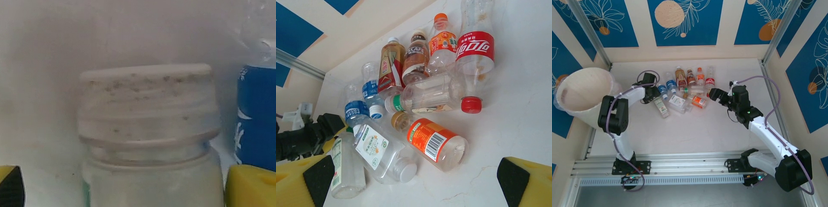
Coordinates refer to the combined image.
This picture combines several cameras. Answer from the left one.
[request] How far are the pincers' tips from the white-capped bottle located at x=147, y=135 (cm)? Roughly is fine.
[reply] 2 cm.
